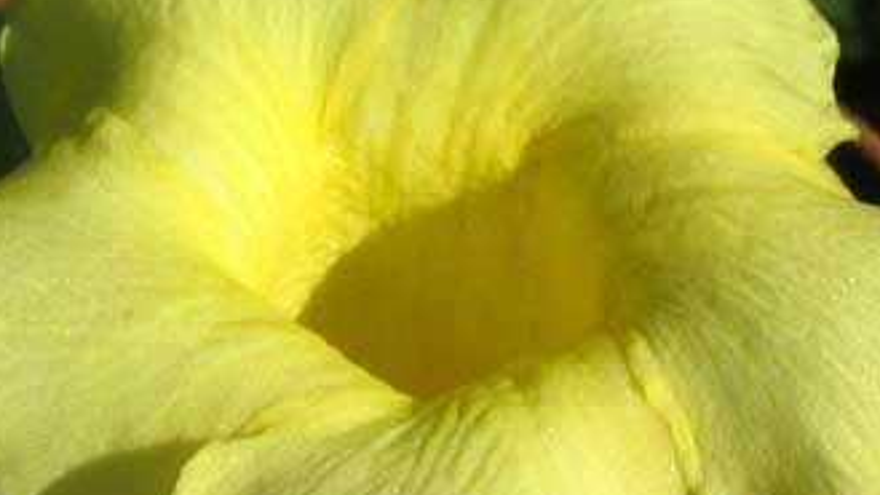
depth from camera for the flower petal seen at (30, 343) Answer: About 15.9 cm from the camera.
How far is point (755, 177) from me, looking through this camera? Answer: I'd say 16.5 cm.
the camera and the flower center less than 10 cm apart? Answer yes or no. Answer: No
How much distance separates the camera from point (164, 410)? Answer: Estimated at 15.9 cm.
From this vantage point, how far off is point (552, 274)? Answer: Looks like 17.9 cm.
